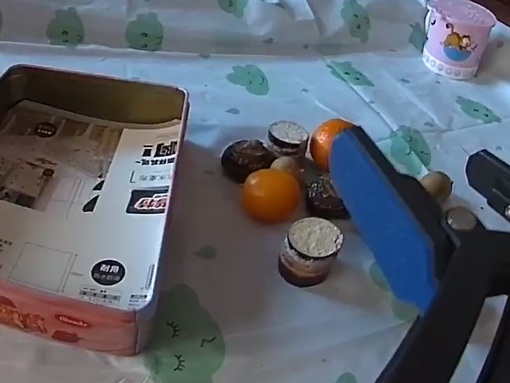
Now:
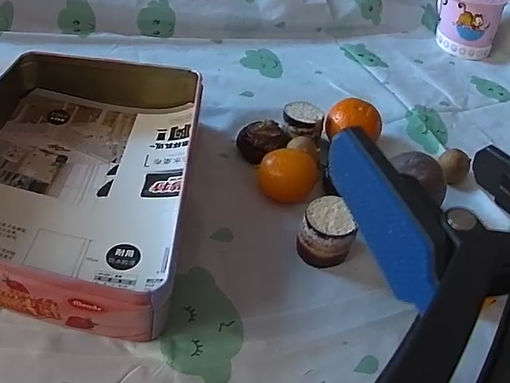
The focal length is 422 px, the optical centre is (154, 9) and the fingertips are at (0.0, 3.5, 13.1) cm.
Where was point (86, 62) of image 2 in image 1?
[74, 76]
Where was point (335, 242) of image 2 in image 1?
[316, 263]
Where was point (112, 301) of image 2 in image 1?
[98, 317]
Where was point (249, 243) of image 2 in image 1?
[233, 262]
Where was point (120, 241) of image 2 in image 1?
[105, 256]
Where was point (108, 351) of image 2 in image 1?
[93, 364]
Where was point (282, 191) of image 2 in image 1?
[265, 211]
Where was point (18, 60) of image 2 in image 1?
[8, 71]
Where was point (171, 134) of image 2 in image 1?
[157, 150]
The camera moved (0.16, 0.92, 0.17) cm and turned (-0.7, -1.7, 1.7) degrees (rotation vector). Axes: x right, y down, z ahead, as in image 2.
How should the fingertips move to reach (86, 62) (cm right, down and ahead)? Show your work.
In image 1: (74, 76)
Lens distortion: small
Without the rotation = (74, 76) rotated by (0.7, 1.7, -1.7) degrees = (89, 73)
Shift in y = 73 − 62 = 11 px
Pixels from centre = 73 − 9 = 64 px
Depth = (focal length × move down − pixels from centre × move ahead) ÷ shift = (422 × 0.92 − 64 × 0.17) ÷ 11 = (388.24 − 10.88) ÷ 11 = 377.36 ÷ 11 = 34.3 cm
Right of the camera = (x − centre x) × depth ÷ focal length = (86 − 154) × 34.3 ÷ 422 = -5.5 cm
Down from the camera = (y − centre y) × depth ÷ focal length = (62 − 9) × 34.3 ÷ 422 = 4.3 cm
From the fingertips = (right, down, depth) − fingertips = (-5.5, 4.3, 34.3) − (0.0, 3.5, 13.1) = (-5.5, 0.8, 21.2) cm
Would closing now pinch that exact spot? no
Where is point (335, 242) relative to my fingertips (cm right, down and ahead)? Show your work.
In image 1: (316, 263)
Lens distortion: too large to triangulate
Estimated depth ≈ 18.5 cm
Right of the camera ≈ 9.6 cm
Down from the camera ≈ 12.4 cm
From the fingertips = (right, down, depth) − fingertips = (9.6, 12.4, 18.5) − (0.0, 3.5, 13.1) = (9.6, 8.9, 5.4) cm
Would closing now pinch that exact spot? no
